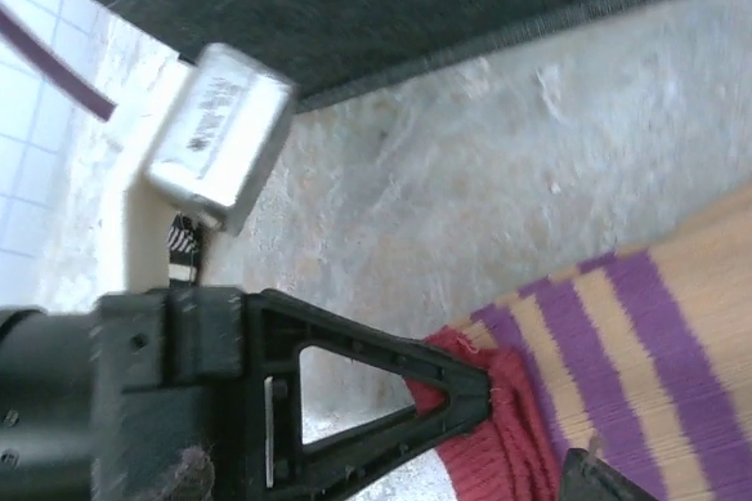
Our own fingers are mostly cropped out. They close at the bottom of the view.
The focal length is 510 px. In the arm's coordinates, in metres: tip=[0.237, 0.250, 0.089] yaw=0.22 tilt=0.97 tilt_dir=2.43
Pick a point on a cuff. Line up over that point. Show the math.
Cuff: at (511, 474)
Spot straight below the gripper: (552, 461)
Gap right in the picture ~ -0.011 m
Gap up in the picture ~ -0.005 m
Picture right, in the arm's axes = (cos(yaw), sin(yaw)) = (cos(0.22), sin(0.22)) = (0.976, 0.218)
Picture up, in the arm's axes = (-sin(yaw), cos(yaw)) = (-0.218, 0.976)
Move = gap right * picture right + gap up * picture up = -0.011 * (0.976, 0.218) + (-0.005) * (-0.218, 0.976) = (-0.010, -0.007) m
Target = tip + move = (0.237, 0.250) + (-0.010, -0.007) = (0.227, 0.243) m
Distance to move = sqrt((-0.010)**2 + (-0.007)**2) = 0.012 m
Lined up to begin with (within 0.02 m)? 0.012 < 0.02, so yes
